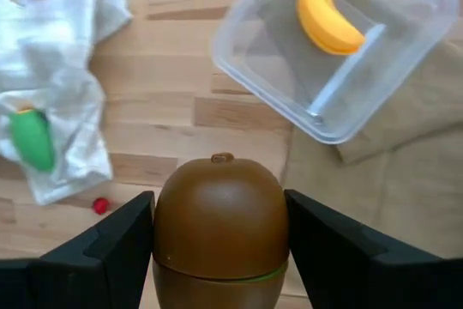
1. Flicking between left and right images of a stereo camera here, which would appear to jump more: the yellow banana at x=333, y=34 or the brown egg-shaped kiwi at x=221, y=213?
The brown egg-shaped kiwi.
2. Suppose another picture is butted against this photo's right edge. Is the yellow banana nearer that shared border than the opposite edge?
Yes.
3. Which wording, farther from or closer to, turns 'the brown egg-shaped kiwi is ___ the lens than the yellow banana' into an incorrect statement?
Farther from.
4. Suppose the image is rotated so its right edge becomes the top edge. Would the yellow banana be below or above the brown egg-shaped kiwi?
Above.
